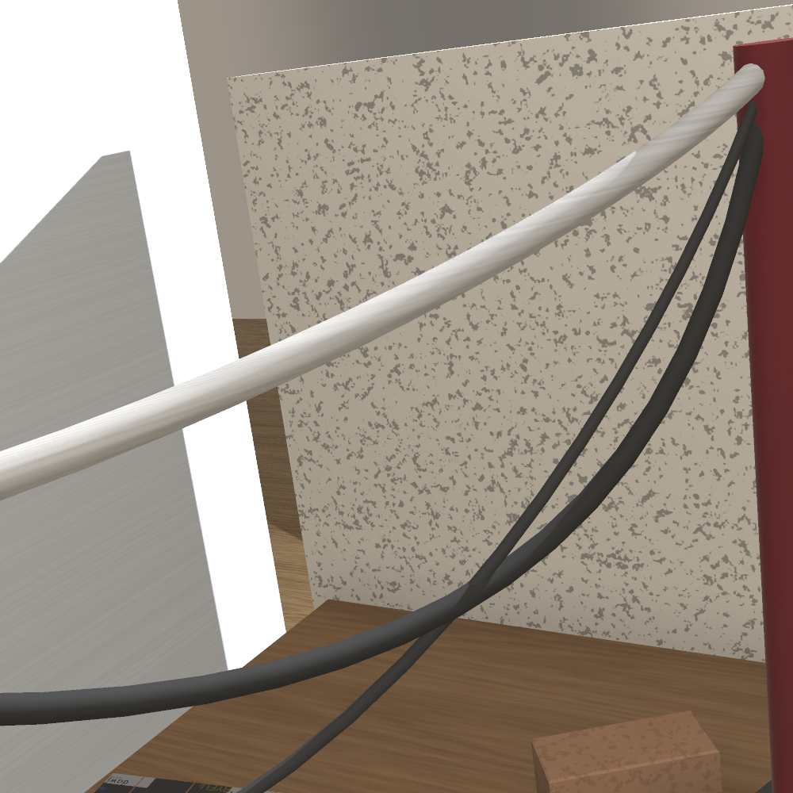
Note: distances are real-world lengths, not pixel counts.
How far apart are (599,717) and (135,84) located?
0.40 meters

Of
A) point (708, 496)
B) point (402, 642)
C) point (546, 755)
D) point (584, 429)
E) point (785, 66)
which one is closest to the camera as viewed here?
point (402, 642)

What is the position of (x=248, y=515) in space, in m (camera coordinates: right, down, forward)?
(-0.090, 0.073, 0.747)

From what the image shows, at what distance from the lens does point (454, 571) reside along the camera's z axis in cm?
67.4

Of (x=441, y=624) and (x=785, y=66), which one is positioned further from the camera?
(x=785, y=66)

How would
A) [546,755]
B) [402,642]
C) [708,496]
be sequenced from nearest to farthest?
[402,642] < [546,755] < [708,496]

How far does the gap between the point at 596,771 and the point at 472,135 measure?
0.30 m

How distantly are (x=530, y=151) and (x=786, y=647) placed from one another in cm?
27.4

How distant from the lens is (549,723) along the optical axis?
568 millimetres

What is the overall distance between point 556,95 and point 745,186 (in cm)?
22.8

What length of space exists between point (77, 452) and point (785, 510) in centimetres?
23.9

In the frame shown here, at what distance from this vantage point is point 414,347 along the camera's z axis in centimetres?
64.3

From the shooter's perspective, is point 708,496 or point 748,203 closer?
point 748,203

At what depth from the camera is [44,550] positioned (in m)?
0.61

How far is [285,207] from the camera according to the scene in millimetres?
658

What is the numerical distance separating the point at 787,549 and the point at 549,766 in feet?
0.51

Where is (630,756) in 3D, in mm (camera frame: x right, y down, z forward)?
(93, 142, 486)

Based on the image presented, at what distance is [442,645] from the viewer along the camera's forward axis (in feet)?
2.15

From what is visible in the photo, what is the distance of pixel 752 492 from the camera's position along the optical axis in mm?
571

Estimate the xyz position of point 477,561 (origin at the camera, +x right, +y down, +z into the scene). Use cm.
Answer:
(4.4, 8.9, 66.4)

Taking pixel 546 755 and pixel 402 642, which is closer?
pixel 402 642

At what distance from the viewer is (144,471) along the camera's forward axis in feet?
2.19

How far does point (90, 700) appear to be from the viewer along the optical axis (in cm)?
23.4
